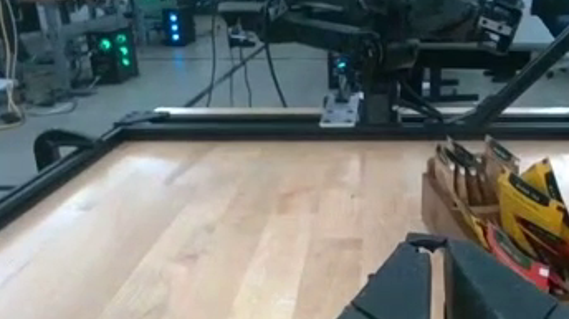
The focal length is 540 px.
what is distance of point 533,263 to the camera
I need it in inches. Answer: Approximately 12.6 inches
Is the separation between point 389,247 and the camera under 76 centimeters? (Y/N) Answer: Y
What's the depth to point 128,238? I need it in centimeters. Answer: Approximately 52.8 centimeters
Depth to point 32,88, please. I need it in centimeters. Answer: Approximately 459.1 centimeters
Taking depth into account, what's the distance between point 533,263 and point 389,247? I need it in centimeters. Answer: Approximately 16.4 centimeters
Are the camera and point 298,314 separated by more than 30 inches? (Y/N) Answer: N
